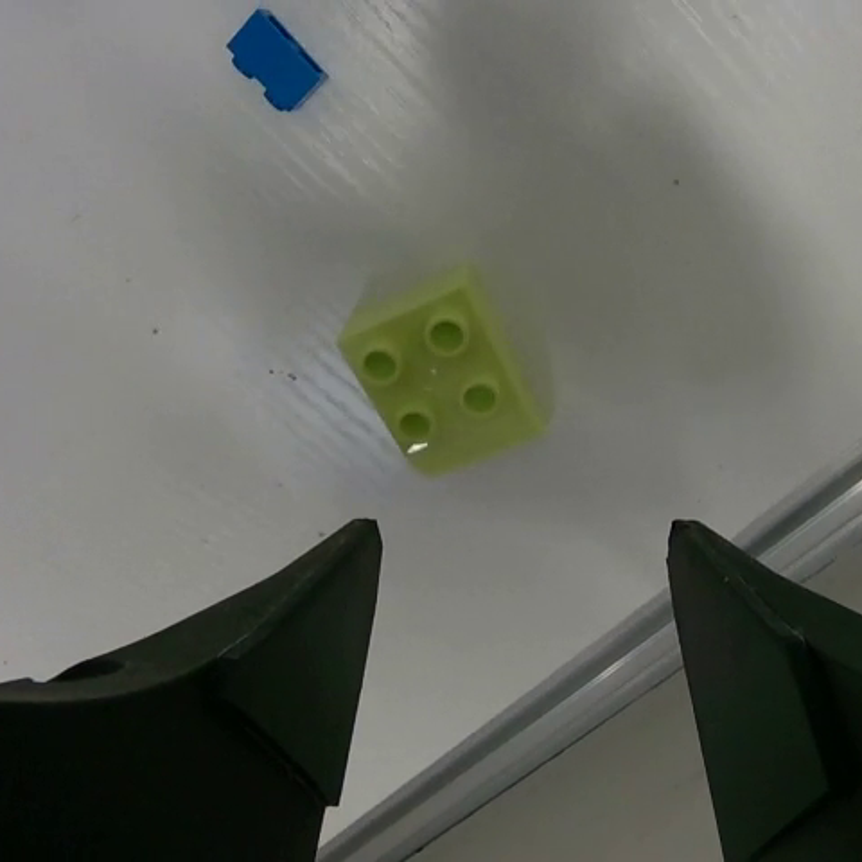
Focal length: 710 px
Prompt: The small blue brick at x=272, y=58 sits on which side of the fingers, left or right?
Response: left

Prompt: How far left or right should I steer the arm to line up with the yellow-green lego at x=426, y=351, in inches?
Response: left: 0.8 in

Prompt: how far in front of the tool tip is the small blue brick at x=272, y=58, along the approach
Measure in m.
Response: 0.065 m

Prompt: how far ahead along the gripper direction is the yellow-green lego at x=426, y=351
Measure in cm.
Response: 3.5 cm

